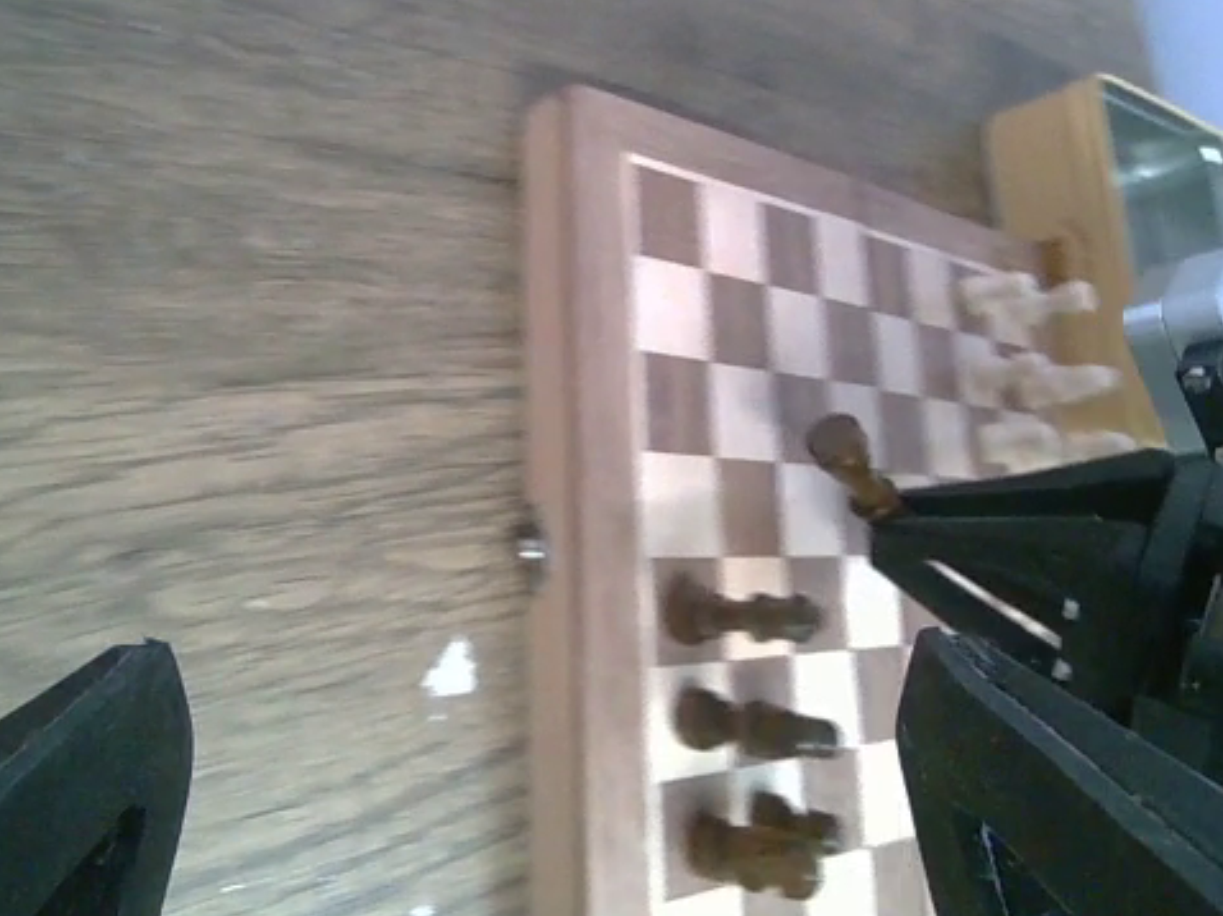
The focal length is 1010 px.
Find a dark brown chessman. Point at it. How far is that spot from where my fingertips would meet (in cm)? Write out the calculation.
Where the fingertips would meet: pixel (546, 699), depth ~ 9.5 cm
Dark brown chessman: pixel (761, 727), depth ~ 28.4 cm
Forward = object depth - fingertip depth = 28.4 - 9.5 = 18.9 cm
Right of the fingertips ~ 6.2 cm
Down from the fingertips ~ 7.7 cm
Straight-line distance = sqrt(forward**2 + right**2 + down**2) = sqrt(18.9**2 + 6.2**2 + 7.7**2) = 21.3 cm
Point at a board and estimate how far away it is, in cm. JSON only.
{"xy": [725, 292], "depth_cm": 33.5}
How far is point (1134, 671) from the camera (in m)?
0.239
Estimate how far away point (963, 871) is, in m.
0.082
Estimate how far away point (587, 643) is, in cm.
27.2
